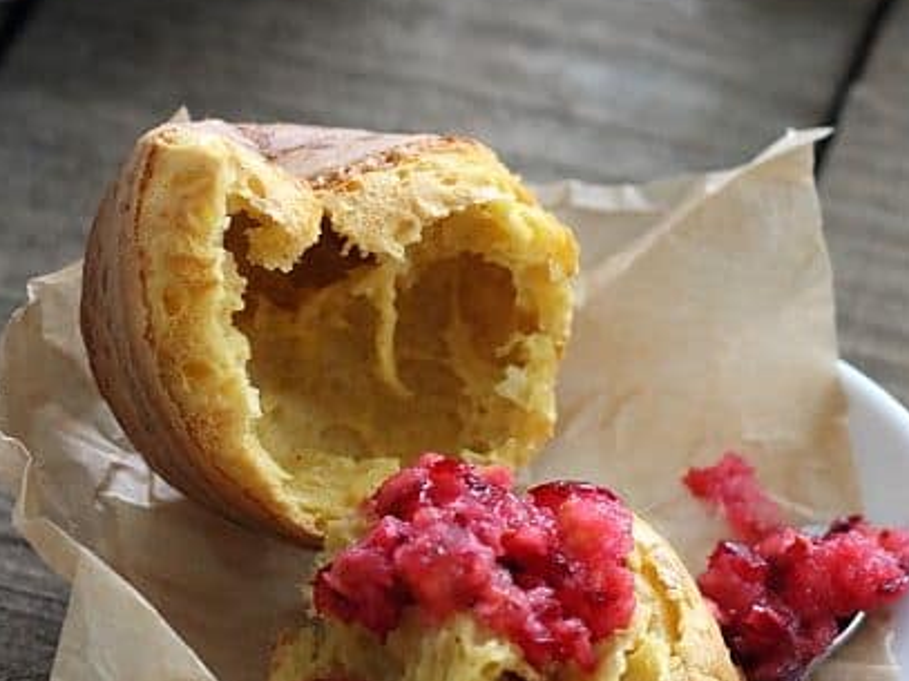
- length the cranberry relish seen at (490, 559) please
In mm, please. Tell me briefly.
- 44 mm end to end.
- I'd like the distance from the camera to the parchment paper. In mm, please. Answer in a sentence.
- It's roughly 627 mm from the lens.
